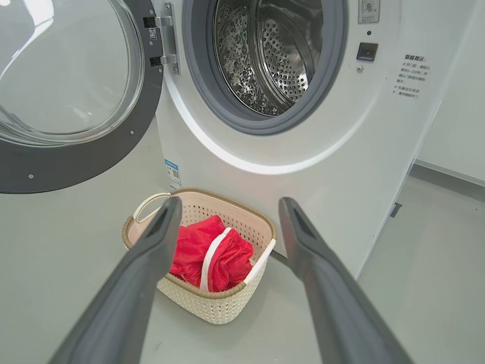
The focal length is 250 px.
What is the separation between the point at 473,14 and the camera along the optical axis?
0.254m

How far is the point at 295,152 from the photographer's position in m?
0.453

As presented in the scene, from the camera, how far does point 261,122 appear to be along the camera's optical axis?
0.472 meters

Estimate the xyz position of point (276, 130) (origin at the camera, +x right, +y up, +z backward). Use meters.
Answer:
(0.058, 0.091, -0.456)

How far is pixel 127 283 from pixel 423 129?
0.364 m

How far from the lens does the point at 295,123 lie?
435 millimetres

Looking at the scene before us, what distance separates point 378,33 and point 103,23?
1.370 ft

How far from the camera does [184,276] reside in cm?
46.2

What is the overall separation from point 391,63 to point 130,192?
2.464 ft

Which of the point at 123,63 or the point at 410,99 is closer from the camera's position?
the point at 410,99

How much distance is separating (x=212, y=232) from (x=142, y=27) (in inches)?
16.21

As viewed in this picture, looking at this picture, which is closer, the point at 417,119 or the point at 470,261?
the point at 417,119

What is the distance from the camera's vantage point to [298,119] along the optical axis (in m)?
0.429

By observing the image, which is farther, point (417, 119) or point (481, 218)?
point (481, 218)

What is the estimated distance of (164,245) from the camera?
0.084 m

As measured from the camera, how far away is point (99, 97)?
1.442 ft

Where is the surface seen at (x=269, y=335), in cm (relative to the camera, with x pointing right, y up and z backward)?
(5.0, -28.4, -44.5)

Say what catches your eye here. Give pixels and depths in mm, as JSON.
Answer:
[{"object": "white washing machine", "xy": [281, 152], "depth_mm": 472}, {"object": "washing machine door", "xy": [23, 96], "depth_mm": 354}]
